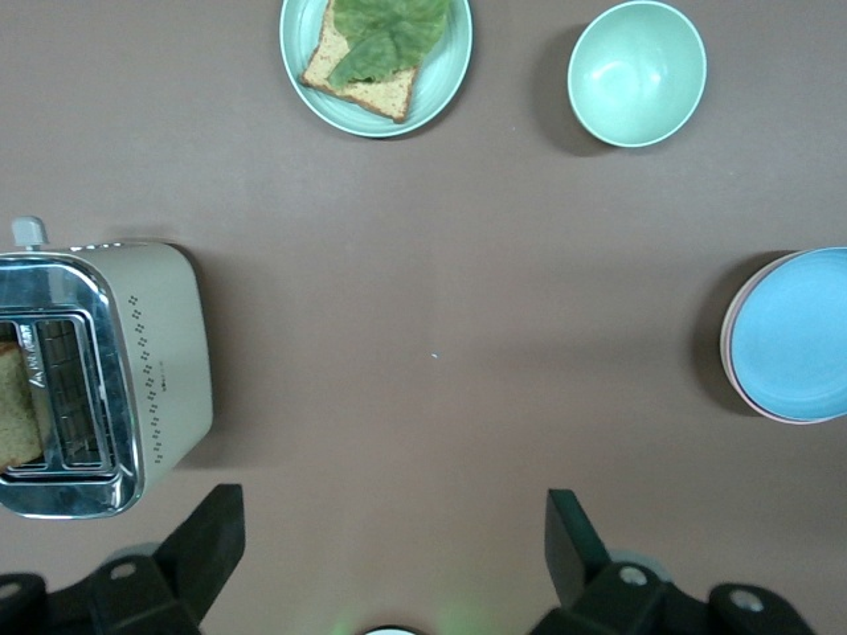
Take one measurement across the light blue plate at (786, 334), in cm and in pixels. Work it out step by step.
Actual size ≈ 18.3 cm
Edges: (786, 258), (786, 420)
Size in pixels = 420 - 258 = 162 px
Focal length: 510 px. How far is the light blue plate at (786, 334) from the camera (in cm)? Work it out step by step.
Distance from the camera = focal length × actual size / size in pixels = 510 × 18.3 / 162 = 57.6 cm
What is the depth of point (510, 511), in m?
0.657
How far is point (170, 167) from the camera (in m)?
0.578
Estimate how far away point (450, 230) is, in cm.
58.7
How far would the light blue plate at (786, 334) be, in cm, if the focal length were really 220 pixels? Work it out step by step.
Distance from the camera = focal length × actual size / size in pixels = 220 × 18.3 / 162 = 24.9 cm
